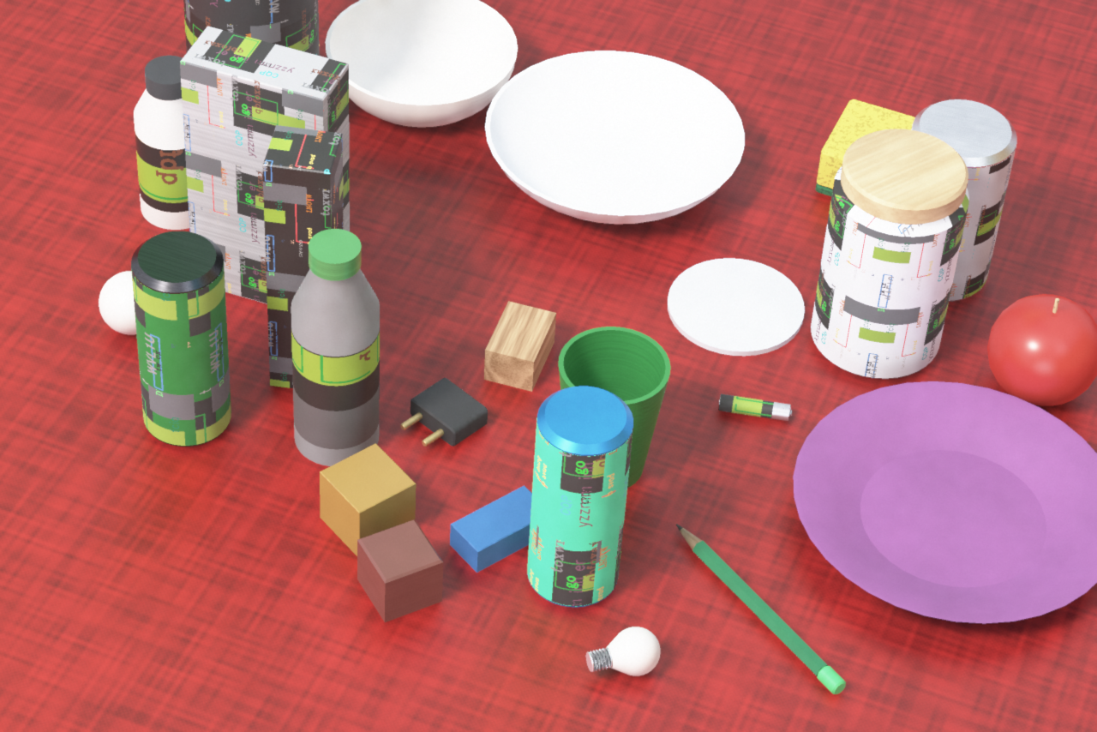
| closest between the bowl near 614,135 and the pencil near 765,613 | The pencil |
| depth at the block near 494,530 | 1.5 metres |
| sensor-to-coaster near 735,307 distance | 1.7 metres |
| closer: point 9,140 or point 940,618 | Point 940,618 |
